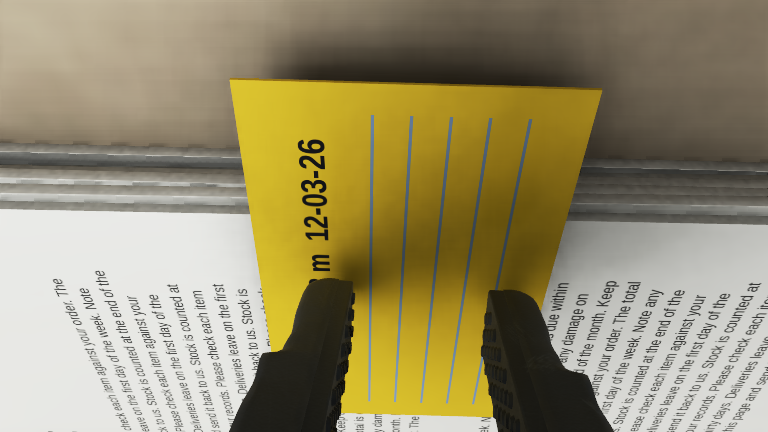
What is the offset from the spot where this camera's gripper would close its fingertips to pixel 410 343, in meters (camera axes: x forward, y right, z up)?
(0.036, -0.001, -0.013)

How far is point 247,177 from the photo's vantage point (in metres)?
0.159

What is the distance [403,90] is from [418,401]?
0.118 metres

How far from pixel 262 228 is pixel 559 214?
0.236 ft

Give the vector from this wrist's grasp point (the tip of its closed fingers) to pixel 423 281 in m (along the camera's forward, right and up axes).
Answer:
(0.017, 0.002, 0.007)

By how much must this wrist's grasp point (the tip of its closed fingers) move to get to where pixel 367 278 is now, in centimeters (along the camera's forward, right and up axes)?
(1.6, -1.3, 0.8)

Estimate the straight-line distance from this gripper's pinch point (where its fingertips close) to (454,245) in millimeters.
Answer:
20

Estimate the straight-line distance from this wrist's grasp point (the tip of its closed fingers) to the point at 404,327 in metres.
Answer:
0.031

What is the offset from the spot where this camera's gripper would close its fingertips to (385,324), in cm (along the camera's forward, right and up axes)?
(3.0, -0.8, -0.7)

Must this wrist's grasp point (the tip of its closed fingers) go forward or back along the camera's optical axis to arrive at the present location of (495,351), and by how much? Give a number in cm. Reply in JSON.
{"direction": "back", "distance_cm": 2.3}

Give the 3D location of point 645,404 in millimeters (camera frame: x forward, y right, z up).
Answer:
(226, 85, -61)

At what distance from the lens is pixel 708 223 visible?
0.171m

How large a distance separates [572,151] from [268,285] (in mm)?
86

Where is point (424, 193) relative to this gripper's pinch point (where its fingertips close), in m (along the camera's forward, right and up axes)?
(-0.005, 0.001, 0.029)

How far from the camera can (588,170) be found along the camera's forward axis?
185 mm

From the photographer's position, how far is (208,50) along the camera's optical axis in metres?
0.167

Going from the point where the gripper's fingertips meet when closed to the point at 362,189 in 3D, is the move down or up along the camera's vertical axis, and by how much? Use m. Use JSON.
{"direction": "up", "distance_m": 0.030}

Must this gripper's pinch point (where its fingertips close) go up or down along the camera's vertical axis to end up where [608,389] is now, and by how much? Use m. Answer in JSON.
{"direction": "down", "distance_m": 0.031}

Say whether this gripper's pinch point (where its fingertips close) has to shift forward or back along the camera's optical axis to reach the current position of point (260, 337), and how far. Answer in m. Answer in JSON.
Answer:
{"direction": "forward", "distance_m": 0.039}

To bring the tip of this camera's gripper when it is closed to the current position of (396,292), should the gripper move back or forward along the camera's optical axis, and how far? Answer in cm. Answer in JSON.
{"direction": "forward", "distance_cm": 2.0}
